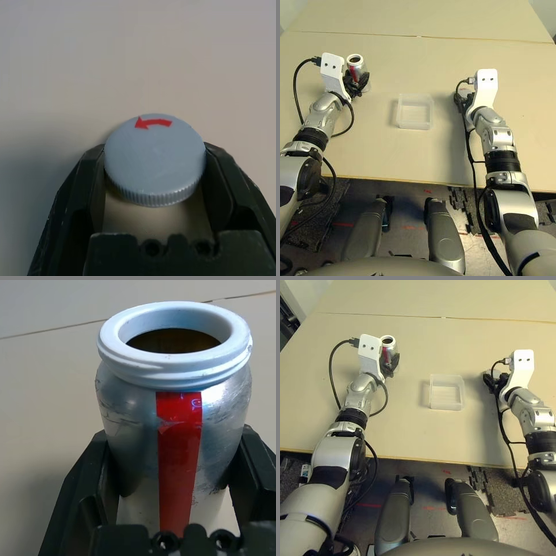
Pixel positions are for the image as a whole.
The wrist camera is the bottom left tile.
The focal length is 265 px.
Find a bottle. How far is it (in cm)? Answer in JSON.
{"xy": [173, 416], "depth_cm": 7.1}
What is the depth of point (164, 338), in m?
0.097
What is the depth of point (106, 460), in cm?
9.2
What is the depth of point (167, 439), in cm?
7.5
